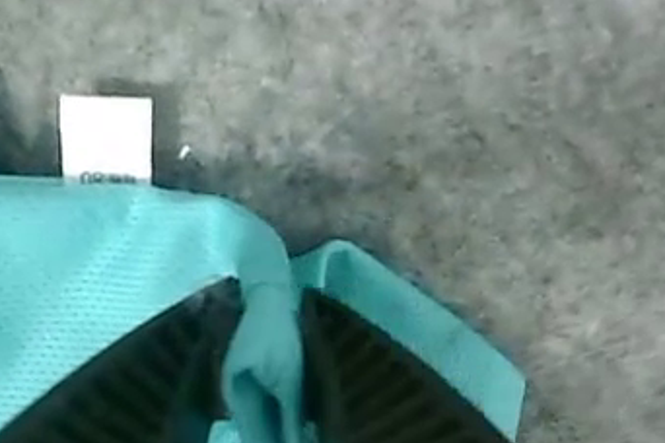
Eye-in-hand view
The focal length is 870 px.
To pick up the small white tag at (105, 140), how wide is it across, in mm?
14 millimeters
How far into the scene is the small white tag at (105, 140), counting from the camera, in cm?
13.5 centimeters
